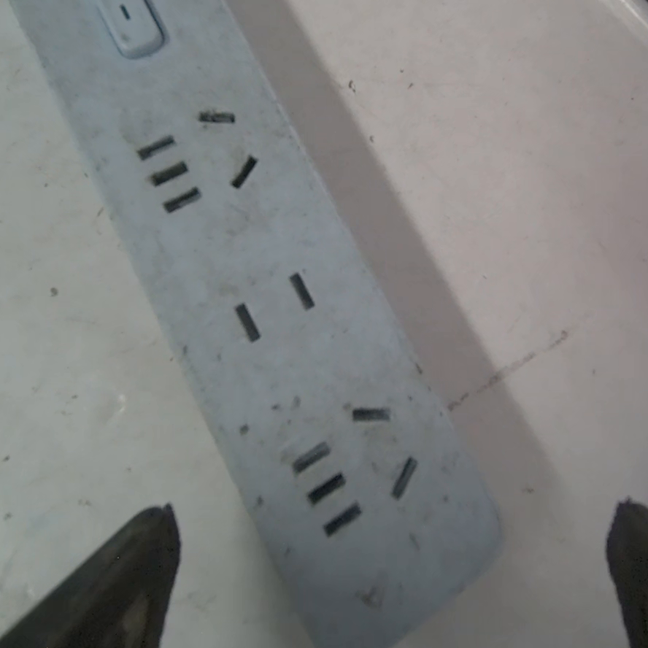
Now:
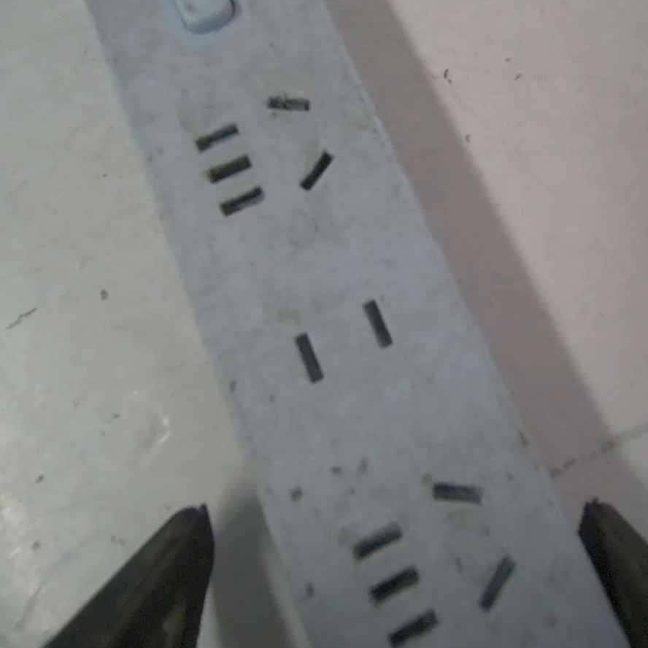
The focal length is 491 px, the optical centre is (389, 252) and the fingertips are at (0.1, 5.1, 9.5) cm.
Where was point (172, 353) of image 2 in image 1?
[122, 338]
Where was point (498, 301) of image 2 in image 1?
[402, 272]
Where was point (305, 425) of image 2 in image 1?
[248, 375]
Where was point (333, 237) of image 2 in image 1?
[261, 225]
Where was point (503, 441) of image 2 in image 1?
[404, 372]
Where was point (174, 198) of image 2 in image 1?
[121, 201]
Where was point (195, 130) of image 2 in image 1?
[137, 142]
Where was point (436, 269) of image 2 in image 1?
[346, 245]
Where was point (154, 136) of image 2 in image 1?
[99, 148]
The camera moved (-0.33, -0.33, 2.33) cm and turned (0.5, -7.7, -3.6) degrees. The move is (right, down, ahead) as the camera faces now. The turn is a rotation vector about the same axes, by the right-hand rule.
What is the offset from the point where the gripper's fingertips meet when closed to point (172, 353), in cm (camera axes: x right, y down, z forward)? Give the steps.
Match in image 1: (122, 338)
Lens distortion: small
With the camera's turn undone = (122, 338) rotated by (-0.5, 7.7, 3.6) degrees = (197, 323)
Parallax in y = 323 - 353 = -30 px
Pixels from centre = 323 - 252 = 71 px
Depth = (focal length * move down - pixels from centre * move ahead) / parallax = (491 * (-0.33) - 71 * 2.33) / (-30) = (-162.03 - 165.43) / (-30) = -327.46 / (-30) = 10.9 cm
Right of the camera = (x - centre x) * depth / focal length = (172 - 389) * 10.9 / 491 = -4.8 cm
Down from the camera = (y - centre y) * depth / focal length = (353 - 252) * 10.9 / 491 = 2.2 cm
Offset = (right, down, depth) - fingertips = (-4.8, 2.2, 10.9) - (0.1, 5.1, 9.5) = (-4.9, -2.9, 1.4) cm
Would closing now pinch that exact spot? no
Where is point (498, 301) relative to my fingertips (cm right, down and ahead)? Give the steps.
Match in image 1: (402, 272)
Lens distortion: small
With the camera's turn undone = (402, 272) rotated by (-0.5, 7.7, 3.6) degrees = (467, 279)
Parallax in x = 467 - 498 = -31 px
Pixels from centre = 467 - 389 = 78 px
Depth = (focal length * move right - pixels from centre * move ahead) / parallax = (491 * (-0.33) - 78 * 2.33) / (-31) = (-162.03 - 181.74) / (-31) = -343.77 / (-31) = 11.1 cm
Right of the camera = (x - centre x) * depth / focal length = (498 - 389) * 11.1 / 491 = 2.5 cm
Down from the camera = (y - centre y) * depth / focal length = (301 - 252) * 11.1 / 491 = 1.1 cm
Offset = (right, down, depth) - fingertips = (2.5, 1.1, 11.1) - (0.1, 5.1, 9.5) = (2.4, -4.0, 1.6) cm
Would closing now pinch that exact spot? no
